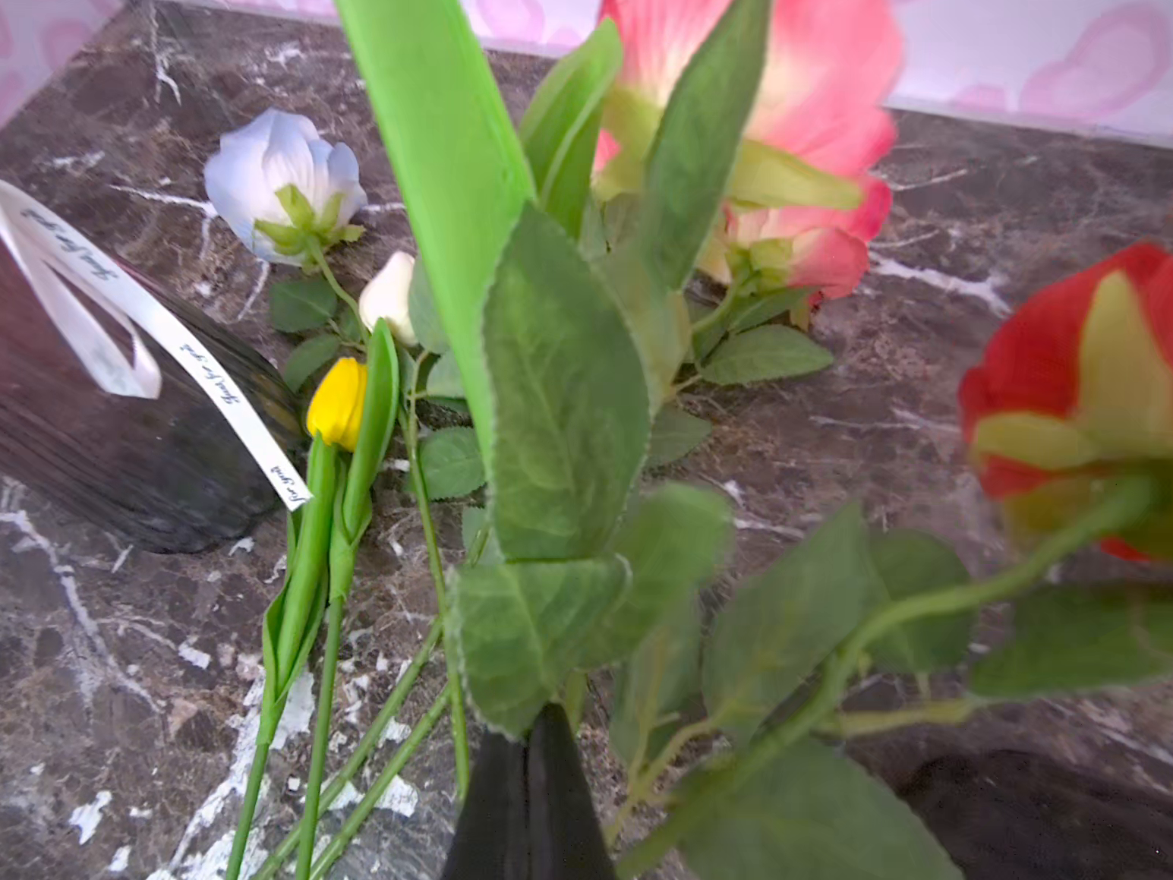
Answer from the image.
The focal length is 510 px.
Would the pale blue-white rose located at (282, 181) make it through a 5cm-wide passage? No
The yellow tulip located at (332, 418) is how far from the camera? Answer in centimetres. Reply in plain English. Relative to the camera, the yellow tulip located at (332, 418) sits at a depth of 24.7cm.
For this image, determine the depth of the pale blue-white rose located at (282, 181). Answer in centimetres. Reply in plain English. The pale blue-white rose located at (282, 181) appears at a camera distance of 27.8cm.
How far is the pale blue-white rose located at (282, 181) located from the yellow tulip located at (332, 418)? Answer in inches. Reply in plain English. distance from the pale blue-white rose located at (282, 181) to the yellow tulip located at (332, 418) is roughly 5.2in
